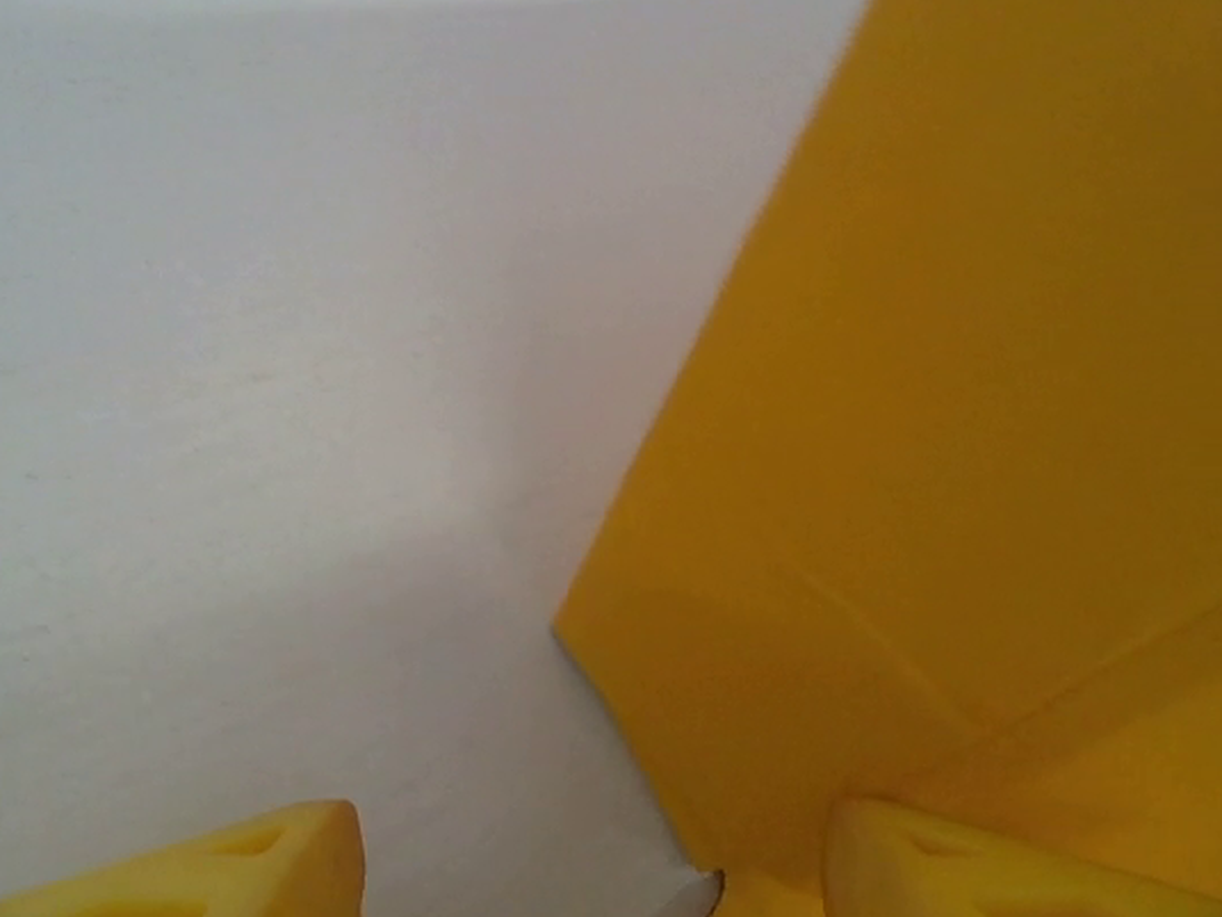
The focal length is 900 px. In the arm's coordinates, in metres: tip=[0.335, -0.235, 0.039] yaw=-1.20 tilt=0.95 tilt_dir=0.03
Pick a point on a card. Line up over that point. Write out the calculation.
Card: at (933, 425)
Where the gripper would land: (510, 856)
Gap right in the picture ~ 0.007 m
Gap up in the picture ~ 0.026 m
Picture right, in the arm's axes = (cos(yaw), sin(yaw)) = (cos(-1.20), sin(-1.20)) = (0.362, -0.932)
Picture up, in the arm's axes = (-sin(yaw), cos(yaw)) = (0.932, 0.362)
Move = gap right * picture right + gap up * picture up = 0.007 * (0.362, -0.932) + 0.026 * (0.932, 0.362) = (0.027, 0.003) m
Target = tip + move = (0.335, -0.235) + (0.027, 0.003) = (0.362, -0.232) m
Distance to move = sqrt(0.027**2 + 0.003**2) = 0.027 m
Lined up already (within 0.02 m)? 0.027 >= 0.02, so no
